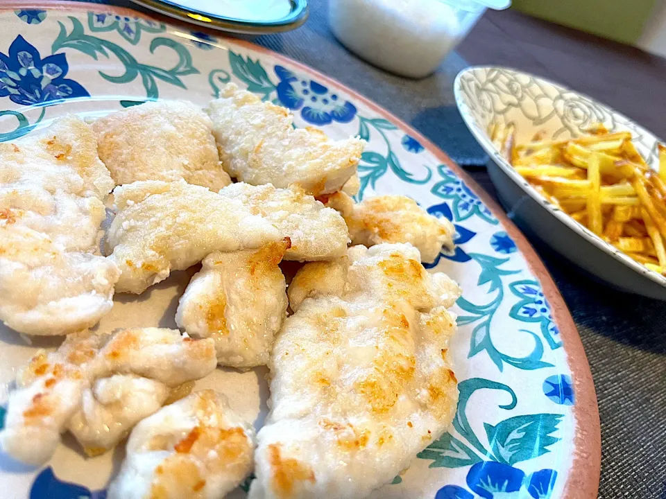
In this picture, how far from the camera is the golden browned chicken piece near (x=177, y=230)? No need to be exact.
Roughly 26 cm
